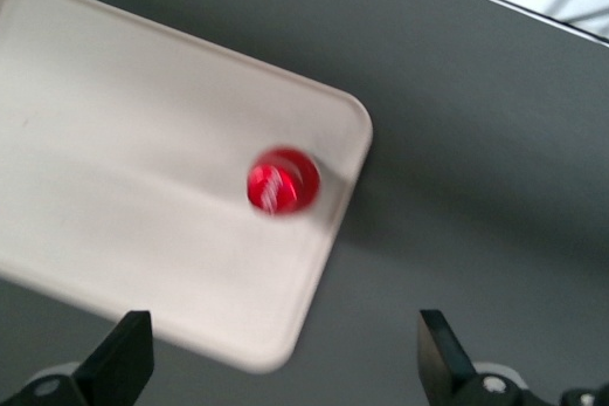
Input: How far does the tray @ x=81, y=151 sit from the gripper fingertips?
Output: 0.343 m.
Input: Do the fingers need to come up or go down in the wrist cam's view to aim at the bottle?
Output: Up.
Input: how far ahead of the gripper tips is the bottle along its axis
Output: 0.175 m.
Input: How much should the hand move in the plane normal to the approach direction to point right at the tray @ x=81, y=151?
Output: Left: 0.206 m / up: 0.031 m.
